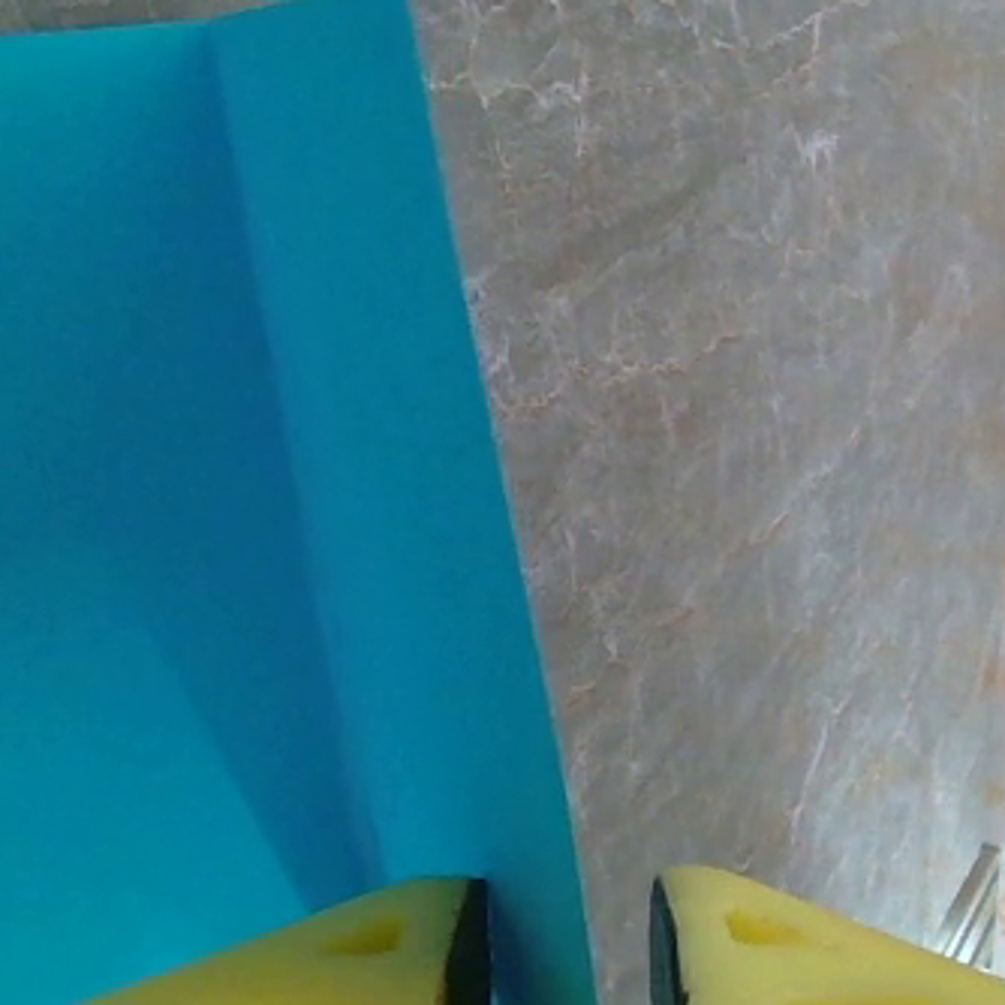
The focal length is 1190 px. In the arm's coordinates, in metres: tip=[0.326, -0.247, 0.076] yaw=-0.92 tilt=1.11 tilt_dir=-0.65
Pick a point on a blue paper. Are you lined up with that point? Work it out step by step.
Blue paper: at (70, 606)
Spot straight below the gripper: (93, 793)
Error right in the picture: about 0.000 m
Error up in the picture: about 0.020 m
Picture right, in the arm's axes = (cos(yaw), sin(yaw)) = (cos(-0.92), sin(-0.92)) = (0.606, -0.796)
Picture up, in the arm's axes = (-sin(yaw), cos(yaw)) = (0.796, 0.606)
Move = error right * picture right + error up * picture up = 0.000 * (0.606, -0.796) + 0.020 * (0.796, 0.606) = (0.016, 0.012) m
New position = tip + move = (0.326, -0.247) + (0.016, 0.012) = (0.342, -0.235) m
Length of the move = sqrt(0.016^2 + 0.012^2) = 0.02000 m
Lined up (within 0.02 m)? 0.02000 >= 0.02, so no
